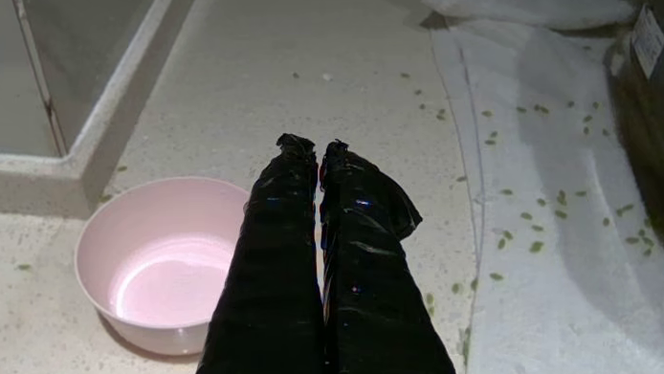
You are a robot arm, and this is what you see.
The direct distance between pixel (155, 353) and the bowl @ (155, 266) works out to 6.7 cm.
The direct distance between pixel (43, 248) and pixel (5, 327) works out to 6.5 cm.
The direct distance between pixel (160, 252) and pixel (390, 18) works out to 39.3 cm.
